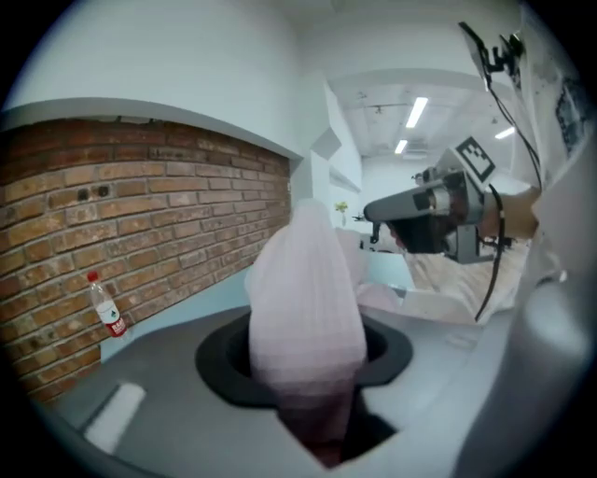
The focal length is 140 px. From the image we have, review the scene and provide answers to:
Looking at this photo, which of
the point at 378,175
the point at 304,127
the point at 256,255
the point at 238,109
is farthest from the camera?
the point at 378,175

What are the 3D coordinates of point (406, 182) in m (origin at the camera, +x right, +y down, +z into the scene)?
(3.722, -1.795, 4.084)

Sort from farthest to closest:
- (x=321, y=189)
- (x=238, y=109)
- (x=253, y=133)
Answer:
1. (x=321, y=189)
2. (x=253, y=133)
3. (x=238, y=109)

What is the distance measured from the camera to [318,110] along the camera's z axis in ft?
2.737

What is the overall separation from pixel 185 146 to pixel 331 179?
2.026 meters

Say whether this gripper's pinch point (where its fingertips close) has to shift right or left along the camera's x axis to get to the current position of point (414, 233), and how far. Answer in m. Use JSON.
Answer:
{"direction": "right", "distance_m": 0.148}

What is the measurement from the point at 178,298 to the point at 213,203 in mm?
420

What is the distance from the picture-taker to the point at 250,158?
2.358ft

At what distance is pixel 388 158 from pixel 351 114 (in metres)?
2.660

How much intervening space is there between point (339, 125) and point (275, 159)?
71.3 centimetres

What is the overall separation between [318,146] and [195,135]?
84.1 centimetres

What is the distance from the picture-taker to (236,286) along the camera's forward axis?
1.900 ft

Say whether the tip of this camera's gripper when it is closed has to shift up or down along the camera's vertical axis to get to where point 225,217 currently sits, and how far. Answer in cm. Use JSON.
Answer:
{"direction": "up", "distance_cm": 13.3}

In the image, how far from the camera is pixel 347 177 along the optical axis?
2431 millimetres

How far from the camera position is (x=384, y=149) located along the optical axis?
4157 millimetres

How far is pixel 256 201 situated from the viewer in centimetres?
79.4

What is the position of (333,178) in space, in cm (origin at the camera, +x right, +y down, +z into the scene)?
(55.8, -91.4, 221.7)

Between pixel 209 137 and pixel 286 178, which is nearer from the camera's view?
pixel 209 137

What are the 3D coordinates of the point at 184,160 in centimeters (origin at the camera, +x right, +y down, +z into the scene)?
(-45.0, -28.7, 42.0)

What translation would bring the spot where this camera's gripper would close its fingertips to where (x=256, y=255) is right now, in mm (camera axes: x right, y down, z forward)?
(-266, 77, 713)

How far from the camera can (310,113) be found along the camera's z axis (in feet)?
2.839

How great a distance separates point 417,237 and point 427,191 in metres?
0.066

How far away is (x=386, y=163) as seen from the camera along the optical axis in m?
4.324

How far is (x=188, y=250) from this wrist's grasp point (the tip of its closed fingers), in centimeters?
58.0

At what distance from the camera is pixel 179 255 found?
44.1 cm

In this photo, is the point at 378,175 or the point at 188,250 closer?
the point at 188,250
